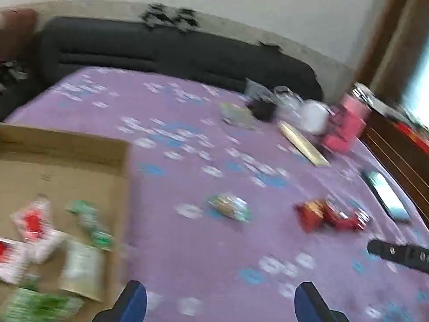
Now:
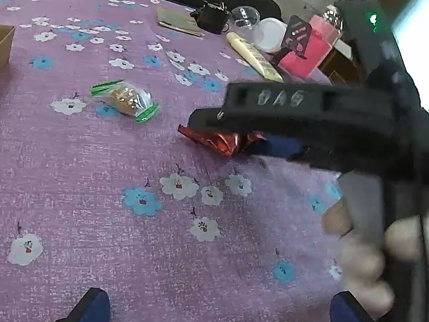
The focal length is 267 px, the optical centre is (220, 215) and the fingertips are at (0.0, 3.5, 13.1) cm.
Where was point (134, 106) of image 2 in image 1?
[235, 210]
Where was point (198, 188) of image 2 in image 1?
[281, 265]
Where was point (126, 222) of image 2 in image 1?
[243, 289]
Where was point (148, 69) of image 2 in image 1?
[233, 175]
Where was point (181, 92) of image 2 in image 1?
[261, 194]
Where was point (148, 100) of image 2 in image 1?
[243, 205]
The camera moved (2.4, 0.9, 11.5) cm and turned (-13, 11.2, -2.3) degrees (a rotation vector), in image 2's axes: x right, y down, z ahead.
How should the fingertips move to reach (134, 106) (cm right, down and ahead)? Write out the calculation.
Same point in image 1: (235, 210)
Lens distortion: too large to triangulate
Depth by eye ≈ 17.9 cm
Right of the camera ≈ -6.4 cm
Down from the camera ≈ -8.1 cm
From the fingertips = (right, down, depth) - fingertips = (-6.4, -8.1, 17.9) - (0.0, 3.5, 13.1) = (-6.4, -11.6, 4.8) cm
Between the fingers? no
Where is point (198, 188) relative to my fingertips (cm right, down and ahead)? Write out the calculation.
Same point in image 1: (281, 265)
Lens distortion: too large to triangulate
Depth by eye ≈ 18.2 cm
Right of the camera = (x - centre x) * depth / focal length = (198 - 220) * 18.2 / 267 = -1.5 cm
Down from the camera = (y - centre y) * depth / focal length = (188 - 215) * 18.2 / 267 = -1.8 cm
From the fingertips = (right, down, depth) - fingertips = (-1.5, -1.8, 18.2) - (0.0, 3.5, 13.1) = (-1.5, -5.3, 5.1) cm
Between the fingers? no
